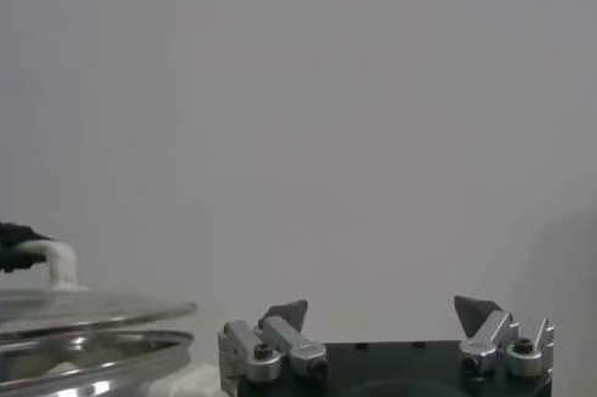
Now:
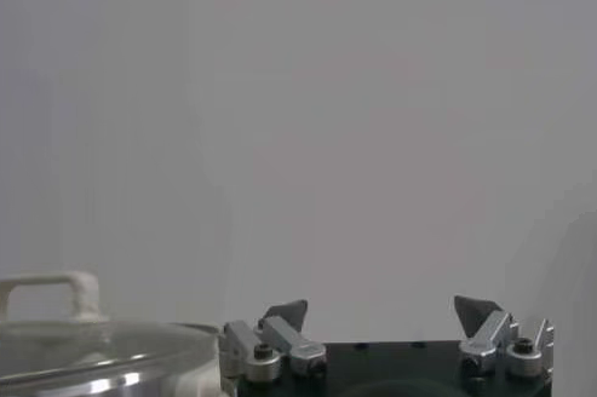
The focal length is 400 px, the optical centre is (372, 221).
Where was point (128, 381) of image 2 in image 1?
[98, 390]
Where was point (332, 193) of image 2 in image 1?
[311, 194]
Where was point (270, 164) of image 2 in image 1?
[248, 165]
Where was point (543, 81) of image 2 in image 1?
[518, 84]
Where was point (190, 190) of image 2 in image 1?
[166, 193]
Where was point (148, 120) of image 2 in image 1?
[121, 121]
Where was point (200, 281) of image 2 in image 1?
[177, 285]
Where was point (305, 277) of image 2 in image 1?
[284, 280]
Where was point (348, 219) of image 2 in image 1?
[327, 221]
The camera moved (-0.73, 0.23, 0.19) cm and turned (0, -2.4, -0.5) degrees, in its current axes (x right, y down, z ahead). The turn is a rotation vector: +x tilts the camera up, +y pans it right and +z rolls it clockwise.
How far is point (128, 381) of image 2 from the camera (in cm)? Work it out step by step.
In image 1: (98, 390)
Lens distortion: small
With the camera's turn undone = (98, 390) rotated by (0, 2.4, 0.5) degrees = (121, 383)
Disparity in x = 121 - 128 = -7 px, too small to triangulate
Depth ~ 27.4 cm
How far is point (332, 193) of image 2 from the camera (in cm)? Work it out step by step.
In image 1: (311, 194)
Lens distortion: small
With the camera's turn undone = (311, 194) rotated by (0, 2.4, 0.5) degrees = (328, 194)
Disparity in x = 328 - 332 = -4 px, too small to triangulate
Depth ~ 68.1 cm
